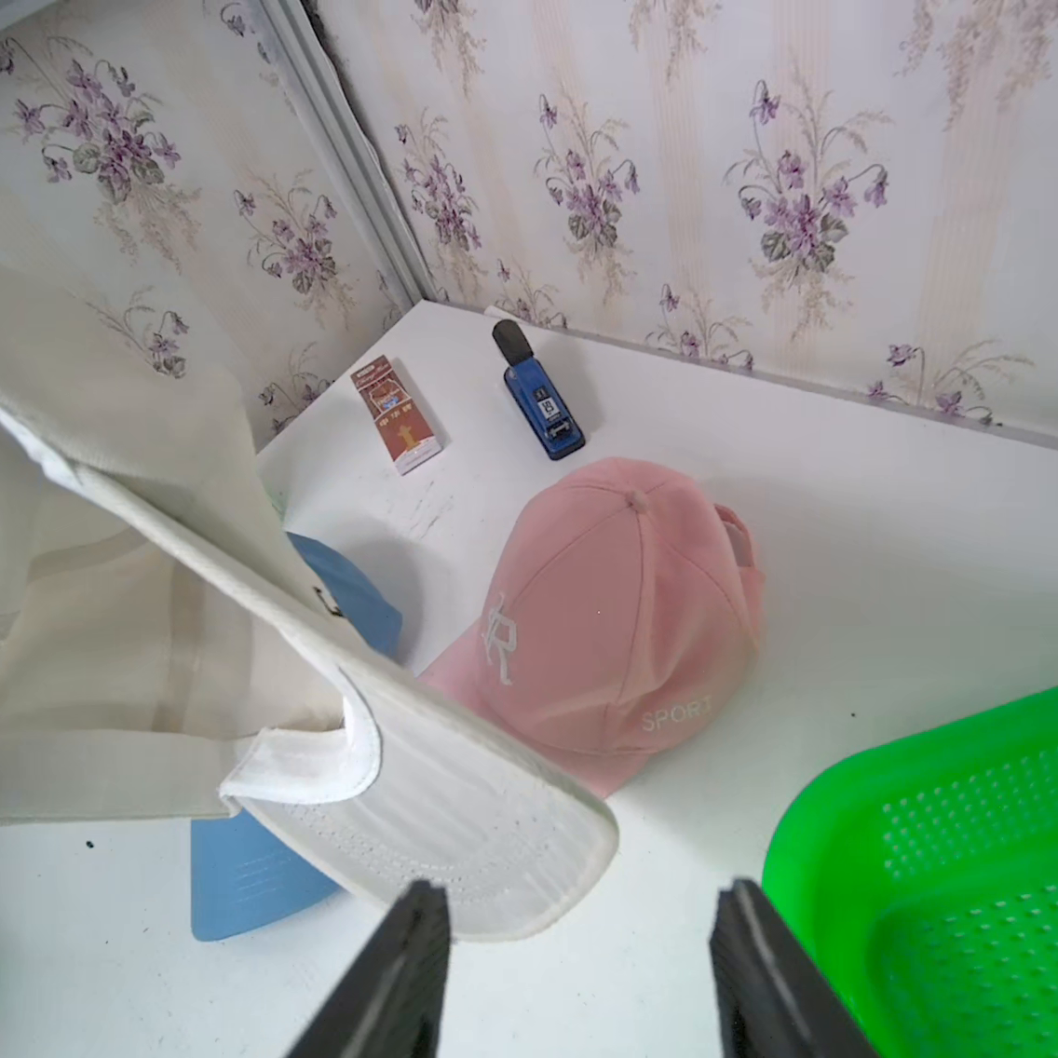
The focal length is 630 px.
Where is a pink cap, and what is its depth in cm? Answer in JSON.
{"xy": [608, 645], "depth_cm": 34.8}
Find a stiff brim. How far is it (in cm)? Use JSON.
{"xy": [621, 766], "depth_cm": 37.9}
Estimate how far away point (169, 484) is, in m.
0.13
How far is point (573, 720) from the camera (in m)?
0.36
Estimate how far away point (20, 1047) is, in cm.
40.2
